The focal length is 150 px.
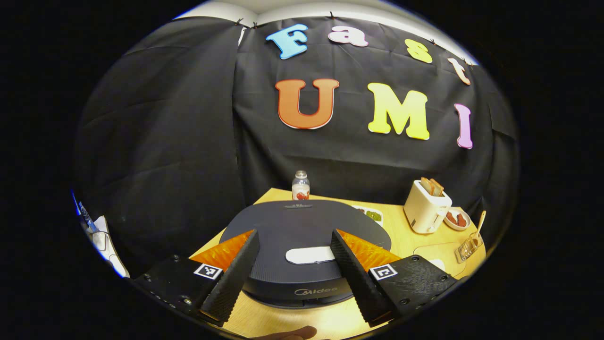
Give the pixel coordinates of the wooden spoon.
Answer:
[480,222]

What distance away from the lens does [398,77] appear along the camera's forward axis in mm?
479

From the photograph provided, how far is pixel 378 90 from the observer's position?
1.783 feet

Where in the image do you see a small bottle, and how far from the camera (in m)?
(300, 185), 0.525 m

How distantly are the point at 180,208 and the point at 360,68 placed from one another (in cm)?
121.1

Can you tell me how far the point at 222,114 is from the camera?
699 mm

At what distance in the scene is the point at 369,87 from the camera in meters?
0.551

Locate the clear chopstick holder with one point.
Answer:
(468, 248)

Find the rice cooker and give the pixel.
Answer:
(302, 226)

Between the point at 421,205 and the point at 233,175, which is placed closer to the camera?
the point at 421,205

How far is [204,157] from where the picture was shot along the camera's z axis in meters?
0.669

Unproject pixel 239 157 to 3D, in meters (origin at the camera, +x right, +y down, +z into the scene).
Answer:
(-0.371, -0.101, 0.867)

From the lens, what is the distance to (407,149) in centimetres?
58.3

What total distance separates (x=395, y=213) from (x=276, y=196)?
0.556 metres

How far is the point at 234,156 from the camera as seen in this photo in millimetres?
832

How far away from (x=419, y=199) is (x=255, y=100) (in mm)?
925

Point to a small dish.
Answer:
(457, 219)

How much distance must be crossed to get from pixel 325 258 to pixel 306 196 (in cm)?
39.6

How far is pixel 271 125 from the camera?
0.750 meters

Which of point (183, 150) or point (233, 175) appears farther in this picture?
point (233, 175)

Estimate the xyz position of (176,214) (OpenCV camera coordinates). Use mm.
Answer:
(-647, 255, 555)

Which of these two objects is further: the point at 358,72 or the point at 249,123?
the point at 249,123

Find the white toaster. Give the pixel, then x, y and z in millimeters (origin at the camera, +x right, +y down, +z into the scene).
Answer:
(426, 208), at (414, 136, 354)
